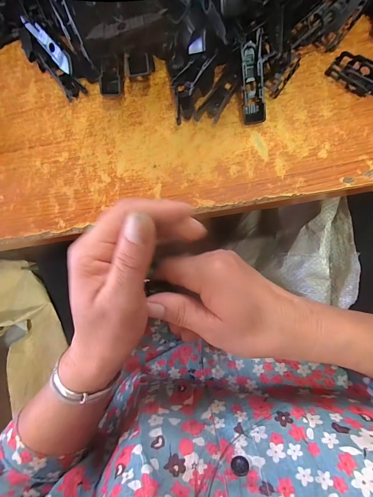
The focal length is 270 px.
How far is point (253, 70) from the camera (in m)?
0.222
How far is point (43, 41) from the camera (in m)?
0.245
